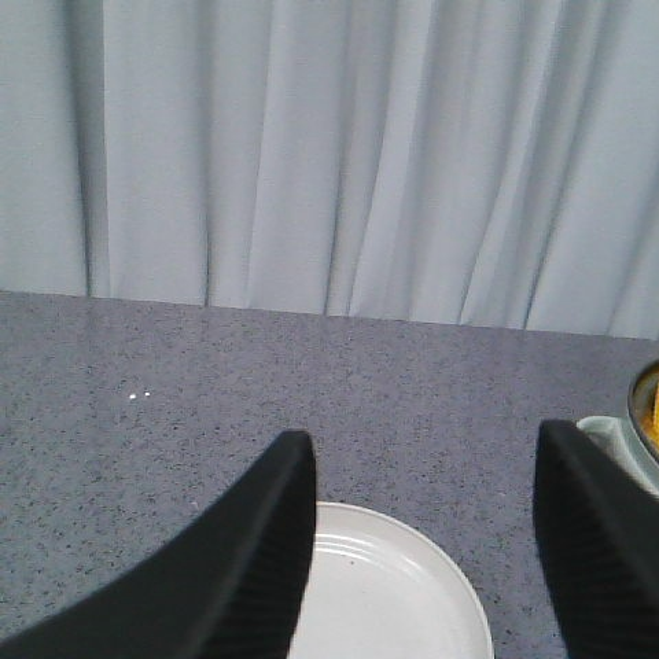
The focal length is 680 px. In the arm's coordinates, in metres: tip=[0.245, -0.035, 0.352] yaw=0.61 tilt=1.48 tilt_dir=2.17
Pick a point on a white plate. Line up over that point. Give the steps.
White plate: pixel (397, 604)
Spot straight below the gripper: below the image
Error right in the image: about 0.032 m
Error up in the image: about 0.199 m
Image right, in the arm's axes = (cos(yaw), sin(yaw)) = (cos(0.61), sin(0.61)) = (0.820, 0.573)
Image up, in the arm's axes = (-sin(yaw), cos(yaw)) = (-0.573, 0.820)
Move = error right * image right + error up * image up = 0.032 * (0.820, 0.573) + 0.199 * (-0.573, 0.820) = (-0.088, 0.182) m
Target = tip + move = (0.245, -0.035) + (-0.088, 0.182) = (0.157, 0.147) m
Length of the move = sqrt((-0.088)^2 + 0.182^2) = 0.202 m
Lined up already (within 0.02 m)? 0.202 >= 0.02, so no
